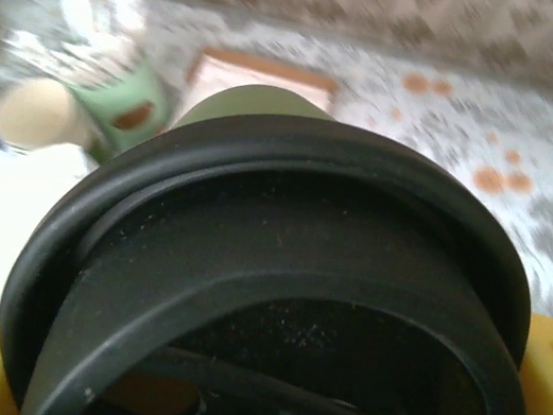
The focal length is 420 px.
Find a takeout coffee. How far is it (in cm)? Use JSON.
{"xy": [269, 261], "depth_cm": 5.1}
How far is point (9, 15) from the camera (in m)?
0.742
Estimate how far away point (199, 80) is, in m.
0.612
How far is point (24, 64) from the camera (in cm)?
69.0
